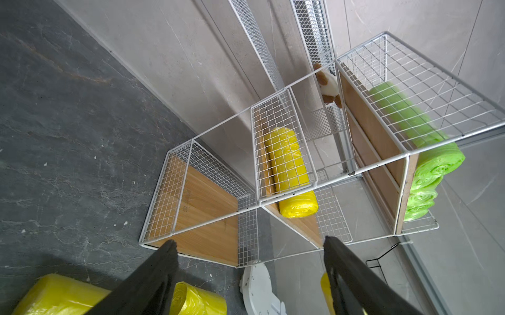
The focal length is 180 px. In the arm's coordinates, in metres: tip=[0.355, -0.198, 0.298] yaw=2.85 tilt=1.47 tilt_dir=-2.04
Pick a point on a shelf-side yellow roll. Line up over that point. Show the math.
Shelf-side yellow roll: pixel (58, 295)
Spot straight below the gripper: (38, 309)
Gap right in the image ≈ 0.008 m
Gap up in the image ≈ 0.012 m
Image right, in the arm's axes = (cos(yaw), sin(yaw)) = (cos(2.85), sin(2.85)) = (-0.958, 0.287)
Image up, in the arm's axes = (-sin(yaw), cos(yaw)) = (-0.287, -0.958)
Move = gap right * image right + gap up * image up = 0.008 * (-0.958, 0.287) + 0.012 * (-0.287, -0.958) = (-0.011, -0.009) m
Goal = tip + move = (0.355, -0.198) + (-0.011, -0.009) = (0.344, -0.207) m
Distance to move = sqrt((-0.011)^2 + (-0.009)^2) = 0.014 m
Lined up to begin with (within 0.02 m)? 0.014 < 0.02, so yes
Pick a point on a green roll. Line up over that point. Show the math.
Green roll: pixel (440, 160)
Spot straight below the gripper: (38, 309)
Gap right in the image ≈ 0.121 m
Gap up in the image ≈ 0.096 m
Image right, in the arm's axes = (cos(yaw), sin(yaw)) = (cos(2.85), sin(2.85)) = (-0.958, 0.287)
Image up, in the arm's axes = (-sin(yaw), cos(yaw)) = (-0.287, -0.958)
Move = gap right * image right + gap up * image up = 0.121 * (-0.958, 0.287) + 0.096 * (-0.287, -0.958) = (-0.143, -0.057) m
Goal = tip + move = (0.355, -0.198) + (-0.143, -0.057) = (0.212, -0.255) m
Distance to move = sqrt((-0.143)^2 + (-0.057)^2) = 0.154 m
Lined up to begin with (within 0.02 m)? 0.154 >= 0.02, so no
